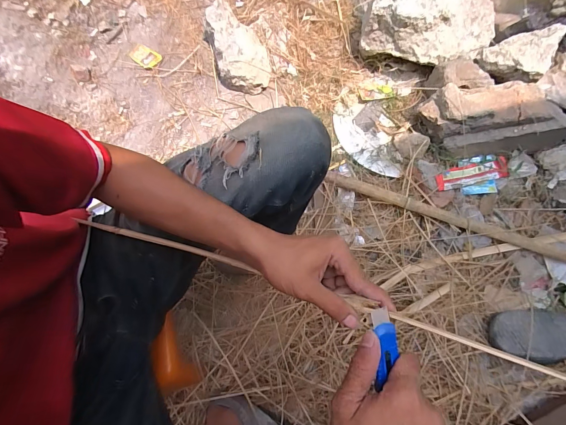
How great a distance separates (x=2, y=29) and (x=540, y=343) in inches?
68.71

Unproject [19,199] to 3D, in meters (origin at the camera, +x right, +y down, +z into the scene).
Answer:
(-0.240, -0.012, 0.282)

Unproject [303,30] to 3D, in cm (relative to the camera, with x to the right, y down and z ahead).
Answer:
(7.0, -62.6, 106.6)

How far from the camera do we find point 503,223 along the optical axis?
33.23 inches

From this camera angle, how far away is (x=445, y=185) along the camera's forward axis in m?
0.84

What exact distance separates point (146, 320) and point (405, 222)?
0.66 metres

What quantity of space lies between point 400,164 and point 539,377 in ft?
1.98

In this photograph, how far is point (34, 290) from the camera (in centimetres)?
30.4

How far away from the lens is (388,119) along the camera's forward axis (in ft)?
3.08

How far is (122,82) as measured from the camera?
3.310ft

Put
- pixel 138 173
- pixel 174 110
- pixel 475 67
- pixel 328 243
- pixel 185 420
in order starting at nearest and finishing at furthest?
1. pixel 328 243
2. pixel 138 173
3. pixel 185 420
4. pixel 475 67
5. pixel 174 110

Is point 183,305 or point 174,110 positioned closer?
point 183,305

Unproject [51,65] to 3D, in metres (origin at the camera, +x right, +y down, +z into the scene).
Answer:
(-0.735, -0.465, 0.985)

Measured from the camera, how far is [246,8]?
1086mm

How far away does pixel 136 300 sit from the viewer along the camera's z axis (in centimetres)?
50.9

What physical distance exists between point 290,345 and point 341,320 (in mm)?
467

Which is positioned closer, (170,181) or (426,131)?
(170,181)

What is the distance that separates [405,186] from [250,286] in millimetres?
507

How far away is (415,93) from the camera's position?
37.32 inches

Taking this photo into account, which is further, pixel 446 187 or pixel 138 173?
pixel 446 187

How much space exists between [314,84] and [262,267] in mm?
849

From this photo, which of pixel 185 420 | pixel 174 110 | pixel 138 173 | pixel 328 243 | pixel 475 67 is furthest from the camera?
pixel 174 110

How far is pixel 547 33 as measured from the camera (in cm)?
83.2
